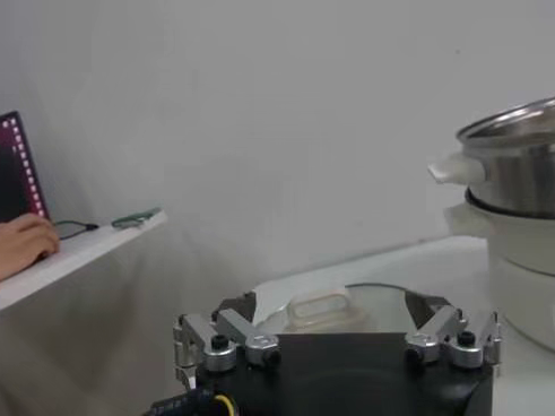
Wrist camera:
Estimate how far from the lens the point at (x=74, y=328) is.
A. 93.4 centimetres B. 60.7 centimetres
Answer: A.
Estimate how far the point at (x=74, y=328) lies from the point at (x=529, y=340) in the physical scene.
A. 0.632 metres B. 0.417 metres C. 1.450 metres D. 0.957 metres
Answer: D.
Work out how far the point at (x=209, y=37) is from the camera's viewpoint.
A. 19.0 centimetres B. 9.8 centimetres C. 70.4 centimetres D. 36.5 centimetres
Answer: C.
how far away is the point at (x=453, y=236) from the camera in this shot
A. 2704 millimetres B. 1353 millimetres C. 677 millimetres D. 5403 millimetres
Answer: C.
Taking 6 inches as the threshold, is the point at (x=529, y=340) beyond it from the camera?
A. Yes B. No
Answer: A.
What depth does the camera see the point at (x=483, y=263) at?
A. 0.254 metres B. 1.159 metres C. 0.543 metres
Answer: C.
